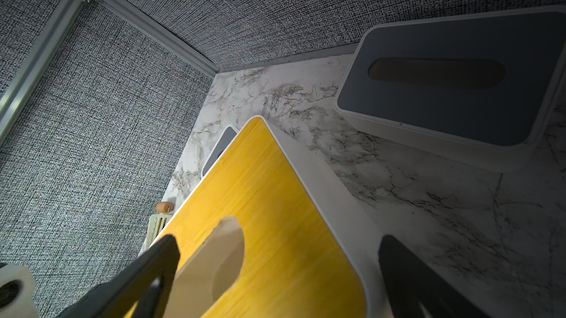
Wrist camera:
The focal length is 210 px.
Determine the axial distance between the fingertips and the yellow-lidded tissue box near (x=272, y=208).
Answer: About 2.7 centimetres.
